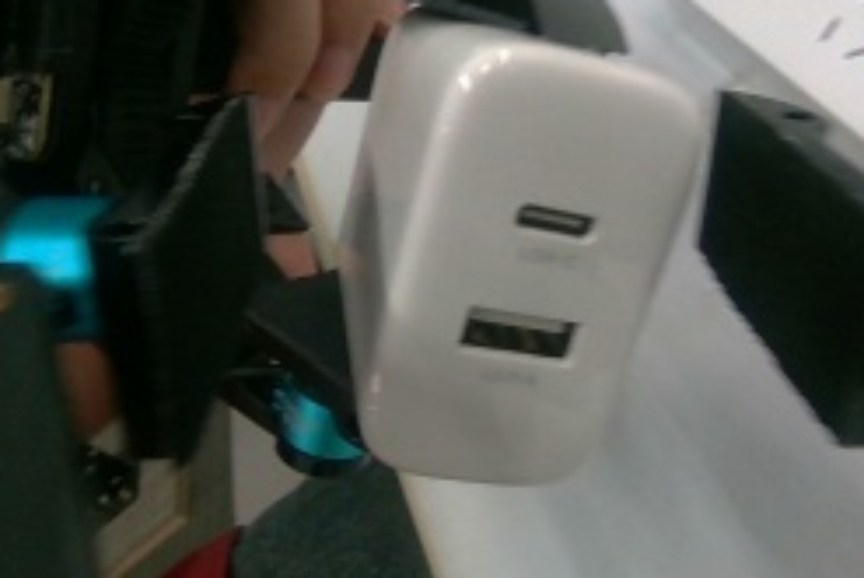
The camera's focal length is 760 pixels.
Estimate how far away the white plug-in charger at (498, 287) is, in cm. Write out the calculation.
Actual size ≈ 5.5 cm
Edges: (455, 479), (554, 45)
Size in pixels = sqrt((554 - 455)^2 + (479 - 45)^2) = 445 px
Depth = focal length * actual size / size in pixels = 760 * 5.5 / 445 = 9.4 cm
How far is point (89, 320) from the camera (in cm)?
7.6
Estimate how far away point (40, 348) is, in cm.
6.2
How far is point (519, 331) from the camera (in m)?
0.092
